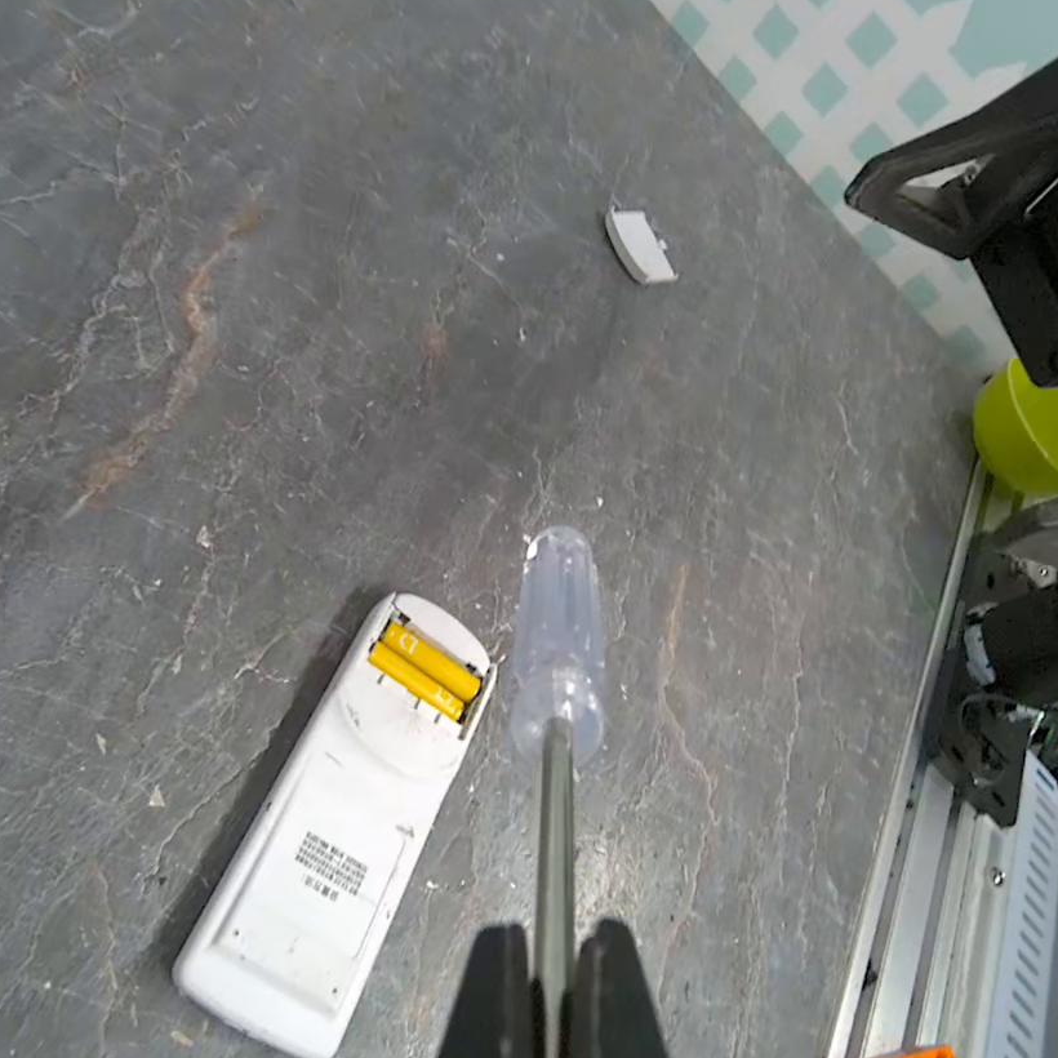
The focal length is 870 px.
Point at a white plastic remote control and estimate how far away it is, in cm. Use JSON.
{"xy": [278, 956], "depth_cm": 26.7}
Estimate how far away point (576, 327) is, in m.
0.489
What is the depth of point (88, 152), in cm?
36.8
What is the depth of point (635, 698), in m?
0.402
